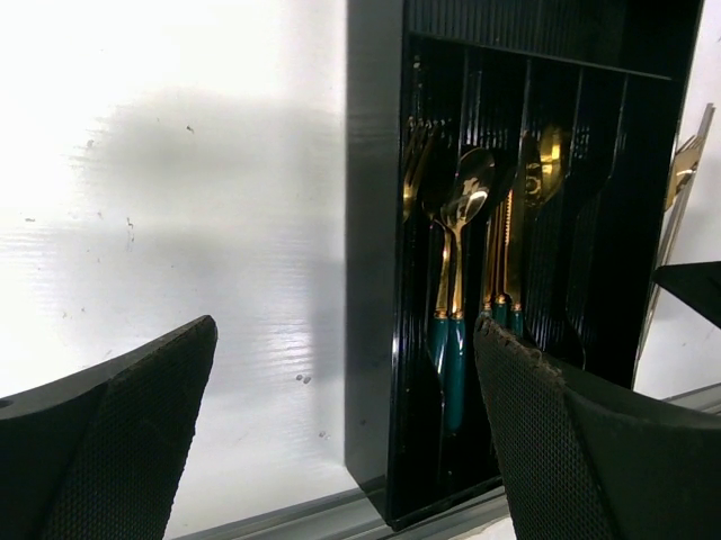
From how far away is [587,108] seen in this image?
0.912 ft

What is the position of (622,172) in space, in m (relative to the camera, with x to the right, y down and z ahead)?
(0.182, -0.071, 0.305)

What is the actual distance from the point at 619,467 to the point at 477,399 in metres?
0.245

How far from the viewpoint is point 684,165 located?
0.355 meters

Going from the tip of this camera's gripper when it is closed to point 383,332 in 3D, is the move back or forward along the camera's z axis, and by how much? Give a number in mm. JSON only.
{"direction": "forward", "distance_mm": 65}

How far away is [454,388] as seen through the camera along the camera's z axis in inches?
11.04

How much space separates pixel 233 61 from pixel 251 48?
0.034ft

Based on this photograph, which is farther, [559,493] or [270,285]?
[270,285]

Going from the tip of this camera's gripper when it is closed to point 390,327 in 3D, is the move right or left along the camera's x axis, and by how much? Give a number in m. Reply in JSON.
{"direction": "right", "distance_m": 0.020}

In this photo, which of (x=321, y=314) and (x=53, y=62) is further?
(x=321, y=314)

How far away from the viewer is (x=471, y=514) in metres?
0.348

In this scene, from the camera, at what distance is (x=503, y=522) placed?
1.205ft

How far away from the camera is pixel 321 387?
0.256 m

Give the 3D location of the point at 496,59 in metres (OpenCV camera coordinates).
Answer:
(0.069, -0.109, 0.222)

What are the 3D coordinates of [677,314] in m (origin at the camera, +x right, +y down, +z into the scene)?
(0.316, 0.040, 0.436)

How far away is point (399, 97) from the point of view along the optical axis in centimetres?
18.1

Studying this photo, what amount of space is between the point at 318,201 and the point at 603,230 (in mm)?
219

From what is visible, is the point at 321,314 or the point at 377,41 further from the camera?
the point at 321,314

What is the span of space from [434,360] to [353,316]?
0.065m

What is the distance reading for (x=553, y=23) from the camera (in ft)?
0.892

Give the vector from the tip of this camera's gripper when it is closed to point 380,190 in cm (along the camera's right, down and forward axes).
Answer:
(1.5, -5.5, 5.3)

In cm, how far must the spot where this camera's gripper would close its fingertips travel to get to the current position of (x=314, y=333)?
10.0

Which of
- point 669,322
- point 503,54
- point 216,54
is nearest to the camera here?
point 216,54

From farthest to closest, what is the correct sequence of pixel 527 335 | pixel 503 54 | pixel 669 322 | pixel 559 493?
pixel 669 322, pixel 527 335, pixel 503 54, pixel 559 493

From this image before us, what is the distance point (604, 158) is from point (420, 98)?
13.2 cm

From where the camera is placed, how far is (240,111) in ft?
0.662

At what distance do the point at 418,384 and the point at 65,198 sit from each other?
211 millimetres
